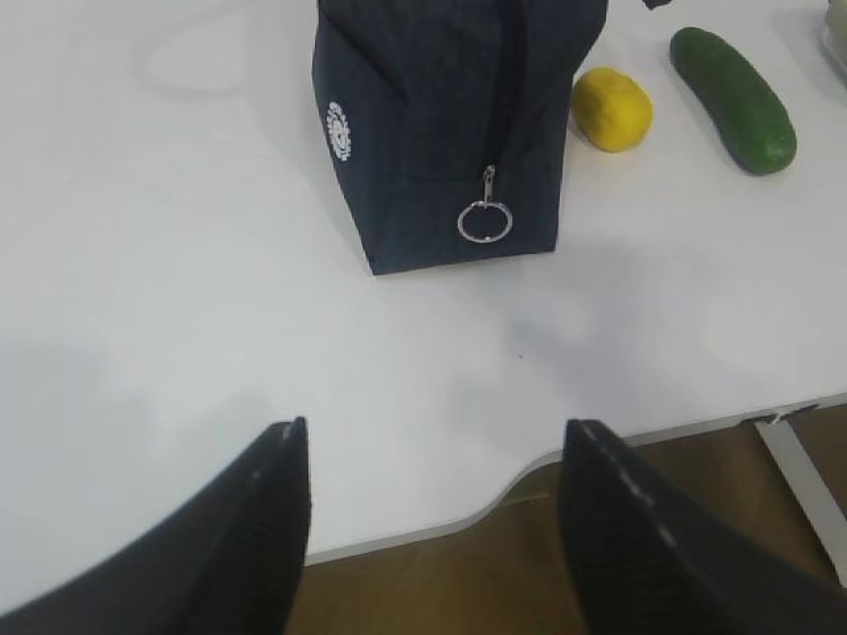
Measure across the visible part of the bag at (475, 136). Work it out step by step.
Actual size ≈ 13.7 cm
Opposite edges: (326, 136), (564, 136)
Apparent size = 564 − 326 = 238 px
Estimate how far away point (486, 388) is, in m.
0.336
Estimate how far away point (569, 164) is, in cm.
44.4
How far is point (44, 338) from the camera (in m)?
0.341
